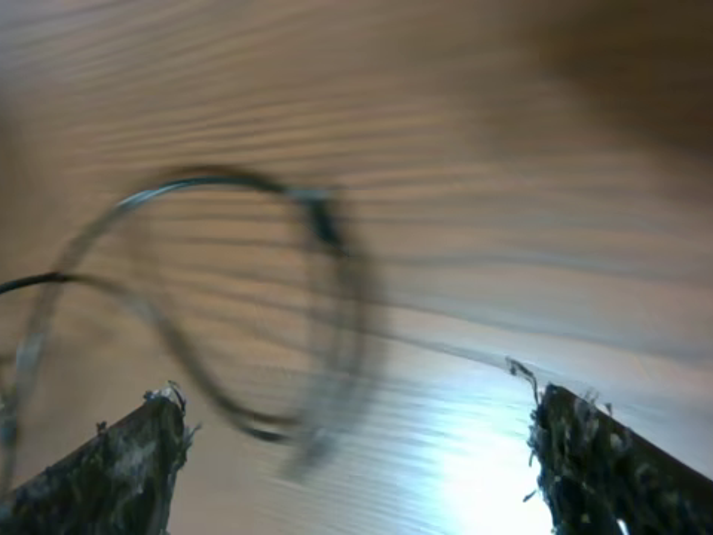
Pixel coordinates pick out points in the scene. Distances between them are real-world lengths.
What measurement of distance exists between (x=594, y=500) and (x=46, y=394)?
1.234 ft

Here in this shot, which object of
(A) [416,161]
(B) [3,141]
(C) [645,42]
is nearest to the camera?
(C) [645,42]

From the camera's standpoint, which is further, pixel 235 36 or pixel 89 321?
pixel 89 321

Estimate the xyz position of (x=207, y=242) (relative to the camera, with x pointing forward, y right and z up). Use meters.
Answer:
(0.247, -0.077, 0.013)

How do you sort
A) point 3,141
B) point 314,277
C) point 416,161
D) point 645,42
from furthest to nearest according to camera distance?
point 3,141 → point 314,277 → point 416,161 → point 645,42

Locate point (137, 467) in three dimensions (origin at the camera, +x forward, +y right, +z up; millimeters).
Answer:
(70, -32, -29)

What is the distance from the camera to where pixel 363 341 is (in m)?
0.210

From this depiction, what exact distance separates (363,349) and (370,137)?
0.090 m

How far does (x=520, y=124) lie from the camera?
0.170 m

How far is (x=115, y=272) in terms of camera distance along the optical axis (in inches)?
11.28

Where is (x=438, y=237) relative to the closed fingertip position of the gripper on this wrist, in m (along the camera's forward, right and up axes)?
(0.094, 0.035, 0.046)

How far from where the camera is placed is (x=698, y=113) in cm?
14.6

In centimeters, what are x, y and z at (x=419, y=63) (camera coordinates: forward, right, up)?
(18.4, 2.4, 7.8)

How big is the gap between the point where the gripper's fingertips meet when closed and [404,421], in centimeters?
11.7

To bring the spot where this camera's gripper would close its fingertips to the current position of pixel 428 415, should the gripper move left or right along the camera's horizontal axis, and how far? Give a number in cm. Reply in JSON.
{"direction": "right", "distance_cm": 3.2}

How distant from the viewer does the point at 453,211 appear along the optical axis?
18.5cm

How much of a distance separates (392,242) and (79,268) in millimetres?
220

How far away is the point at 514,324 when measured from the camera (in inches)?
7.04

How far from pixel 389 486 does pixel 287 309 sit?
91 millimetres

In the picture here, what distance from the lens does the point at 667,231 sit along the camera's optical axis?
0.502ft

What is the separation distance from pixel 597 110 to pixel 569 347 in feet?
0.263

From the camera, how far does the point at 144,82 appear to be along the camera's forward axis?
255mm

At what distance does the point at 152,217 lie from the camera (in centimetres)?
26.5

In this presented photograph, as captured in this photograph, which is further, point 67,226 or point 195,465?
point 67,226

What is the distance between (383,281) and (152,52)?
176 millimetres

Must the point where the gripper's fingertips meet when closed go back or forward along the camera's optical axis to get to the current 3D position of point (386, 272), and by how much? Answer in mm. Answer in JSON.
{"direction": "forward", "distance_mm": 106}
